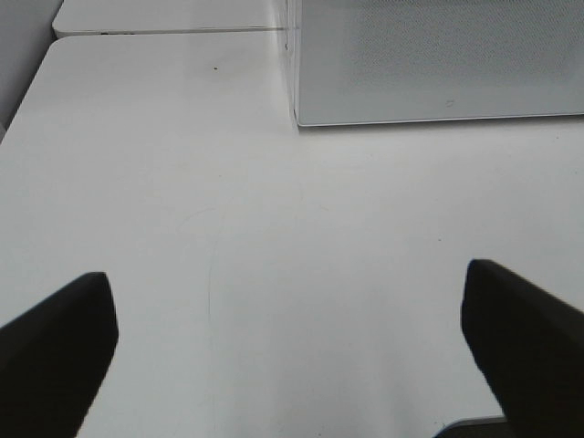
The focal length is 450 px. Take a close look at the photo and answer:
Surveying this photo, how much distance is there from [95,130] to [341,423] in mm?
425

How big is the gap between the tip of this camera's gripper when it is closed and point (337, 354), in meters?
0.26

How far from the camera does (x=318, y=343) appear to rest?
0.37 metres

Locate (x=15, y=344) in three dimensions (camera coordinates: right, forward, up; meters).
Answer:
(-0.051, 0.084, -0.027)

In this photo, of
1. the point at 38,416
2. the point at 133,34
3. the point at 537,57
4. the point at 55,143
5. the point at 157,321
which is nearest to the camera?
the point at 38,416

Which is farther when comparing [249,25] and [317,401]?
[249,25]

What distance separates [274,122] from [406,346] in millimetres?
305

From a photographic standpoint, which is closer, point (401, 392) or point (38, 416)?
point (38, 416)

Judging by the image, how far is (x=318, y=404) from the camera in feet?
1.10

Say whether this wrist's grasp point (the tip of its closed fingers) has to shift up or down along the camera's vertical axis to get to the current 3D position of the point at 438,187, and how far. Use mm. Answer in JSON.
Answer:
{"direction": "up", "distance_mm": 44}

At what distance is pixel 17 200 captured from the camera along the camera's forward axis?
471 mm

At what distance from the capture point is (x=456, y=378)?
13.68 inches

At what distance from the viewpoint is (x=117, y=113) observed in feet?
1.86

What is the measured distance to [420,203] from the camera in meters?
0.46

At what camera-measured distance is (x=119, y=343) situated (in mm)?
367

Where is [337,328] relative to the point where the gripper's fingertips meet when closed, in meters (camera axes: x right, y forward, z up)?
(0.039, 0.254, -0.075)

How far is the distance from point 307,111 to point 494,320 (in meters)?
0.42

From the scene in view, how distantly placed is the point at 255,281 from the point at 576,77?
416mm

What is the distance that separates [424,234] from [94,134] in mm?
394

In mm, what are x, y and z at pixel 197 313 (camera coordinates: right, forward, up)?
(-79, 384, -97)

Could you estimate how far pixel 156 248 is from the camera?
0.43 metres

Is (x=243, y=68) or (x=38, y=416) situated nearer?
(x=38, y=416)

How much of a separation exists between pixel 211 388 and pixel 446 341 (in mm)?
190

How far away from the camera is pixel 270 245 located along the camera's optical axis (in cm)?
43.1

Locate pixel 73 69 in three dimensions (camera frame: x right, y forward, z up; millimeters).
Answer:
(-301, 631, 180)

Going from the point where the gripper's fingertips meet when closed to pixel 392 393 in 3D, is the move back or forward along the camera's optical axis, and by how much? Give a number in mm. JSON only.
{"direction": "forward", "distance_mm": 219}

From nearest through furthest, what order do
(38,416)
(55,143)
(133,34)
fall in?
(38,416)
(55,143)
(133,34)
